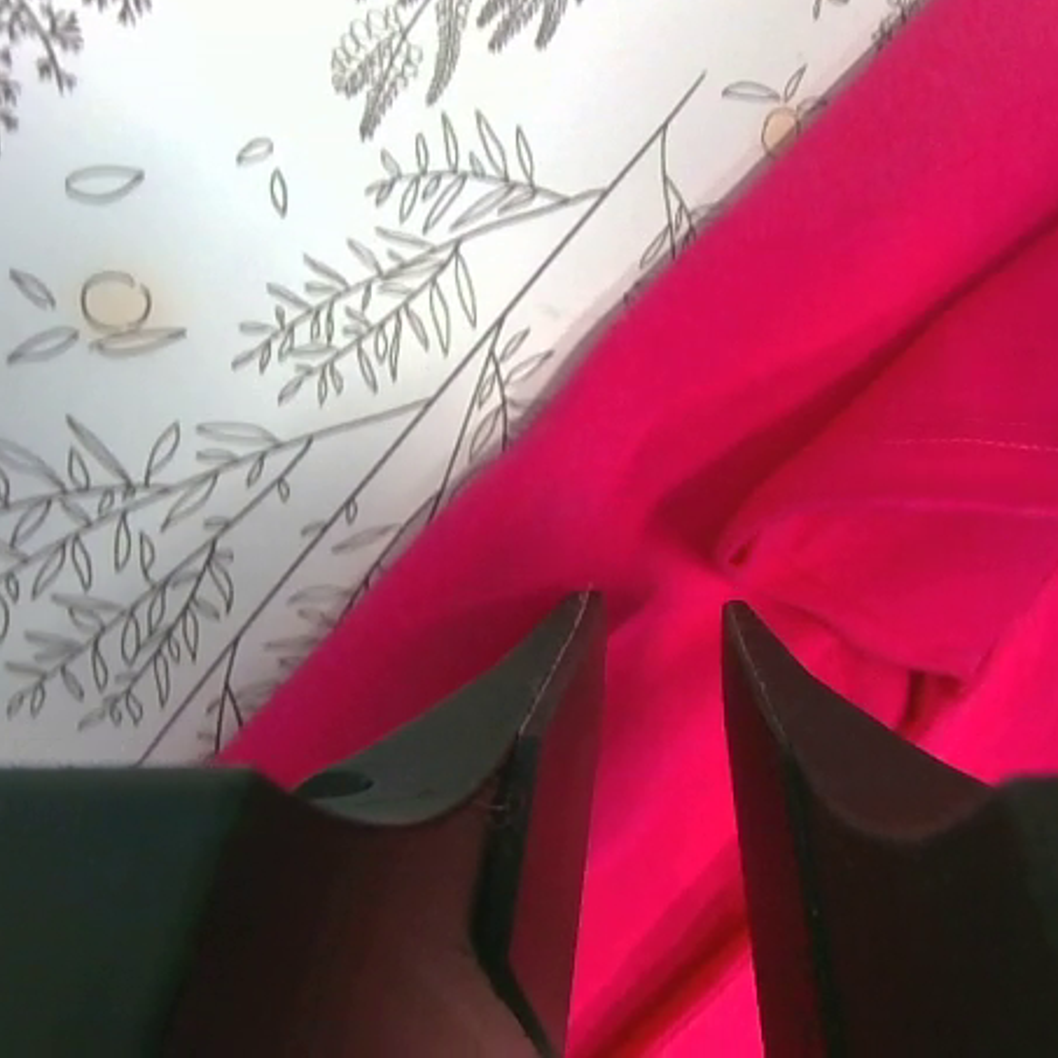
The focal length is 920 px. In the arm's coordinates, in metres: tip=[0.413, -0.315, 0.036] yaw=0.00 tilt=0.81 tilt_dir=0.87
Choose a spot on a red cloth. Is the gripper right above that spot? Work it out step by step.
Red cloth: pixel (991, 398)
Where the gripper would land: (619, 594)
Offset right in the image ≈ 0.075 m
Offset up in the image ≈ 0.030 m
Image right, in the arm's axes = (cos(yaw), sin(yaw)) = (cos(0.00), sin(0.00)) = (1.000, 0.000)
Image up, in the arm's axes = (-sin(yaw), cos(yaw)) = (0.000, 1.000)
Move = offset right * image right + offset up * image up = 0.075 * (1.000, 0.000) + 0.030 * (0.000, 1.000) = (0.075, 0.030) m
Target = tip + move = (0.413, -0.315) + (0.075, 0.030) = (0.488, -0.285) m
Length of the move = sqrt(0.075^2 + 0.030^2) = 0.081 m
Lined up (within 0.02 m)? 0.081 >= 0.02, so no
